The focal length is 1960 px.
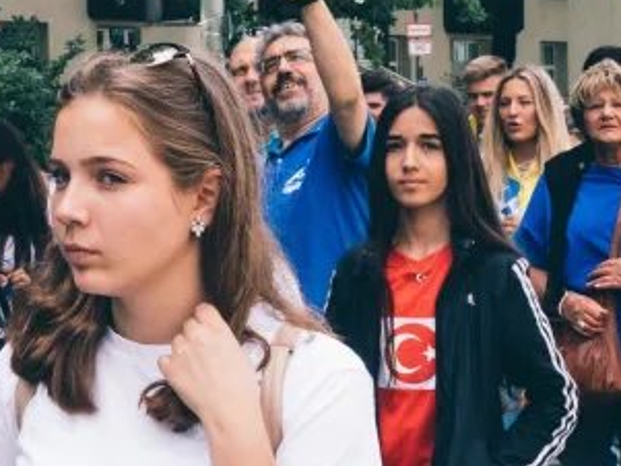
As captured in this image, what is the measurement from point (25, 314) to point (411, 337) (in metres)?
2.43

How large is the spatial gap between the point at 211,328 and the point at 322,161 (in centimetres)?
323

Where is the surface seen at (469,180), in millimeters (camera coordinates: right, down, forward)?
(423, -140, 5209)

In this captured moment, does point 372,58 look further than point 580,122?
Yes

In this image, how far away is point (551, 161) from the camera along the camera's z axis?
689 centimetres

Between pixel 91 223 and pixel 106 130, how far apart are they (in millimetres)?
130

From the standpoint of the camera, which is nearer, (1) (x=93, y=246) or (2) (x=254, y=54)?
(1) (x=93, y=246)

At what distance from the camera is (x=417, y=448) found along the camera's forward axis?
4.98 meters

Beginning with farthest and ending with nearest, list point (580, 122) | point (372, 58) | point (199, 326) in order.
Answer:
point (372, 58)
point (580, 122)
point (199, 326)

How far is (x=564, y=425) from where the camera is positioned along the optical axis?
512 cm

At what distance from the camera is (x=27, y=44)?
21.7 meters

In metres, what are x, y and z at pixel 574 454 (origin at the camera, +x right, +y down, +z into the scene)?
(0.89, 0.75, 6.61)

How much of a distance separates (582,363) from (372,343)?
5.51 ft

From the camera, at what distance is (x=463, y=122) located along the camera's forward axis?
5.24 meters

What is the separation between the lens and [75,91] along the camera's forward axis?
102 inches

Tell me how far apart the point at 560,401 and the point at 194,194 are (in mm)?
2743

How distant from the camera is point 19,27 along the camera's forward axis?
2204 cm

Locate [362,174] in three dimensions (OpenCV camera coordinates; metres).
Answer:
(0.15, -0.17, 5.63)

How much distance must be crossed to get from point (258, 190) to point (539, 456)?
251cm

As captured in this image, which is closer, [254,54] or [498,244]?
[498,244]

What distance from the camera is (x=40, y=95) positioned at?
20.2 m

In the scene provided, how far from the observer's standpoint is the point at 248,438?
7.76ft

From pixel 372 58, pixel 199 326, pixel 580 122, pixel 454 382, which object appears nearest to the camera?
pixel 199 326
